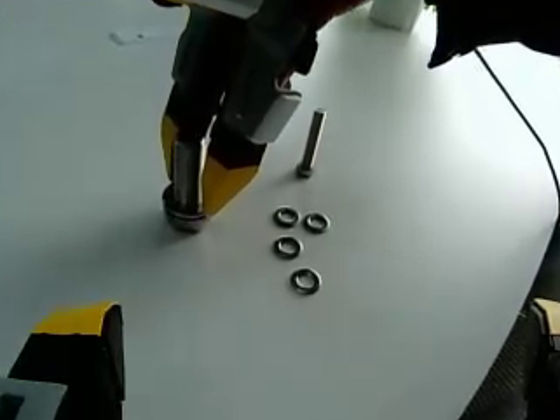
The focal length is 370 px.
Estimate, in the real 3D scene, the distance from the point at (156,312) to the point at (400,392). Measure in inches. Round it. Leave out the unit.
6
Given the point at (206,330) and the point at (11,159), return the one closer to the camera.
point at (206,330)
How far is the point at (182,94) from me, looking through this camera, in inches? Round it. Leave out the unit.
9
What's the distance to the point at (105,295) from the camera position, in inches? Round it. Leave out the unit.
8
is the camera less than 5.6 inches away from the point at (168,234)
nope
How far away from the viewer does the point at (156,312) sit, in inches? Round it. Leave out the unit.
8
Tell me the distance from the viewpoint to the point at (400,392). Measure in inches. Round it. Leave out the unit.
7
I need the actual distance from the point at (206,330) to the point at (182,94), not the on-screen one. Measure in inches. Round it. Leave out the unit.
6
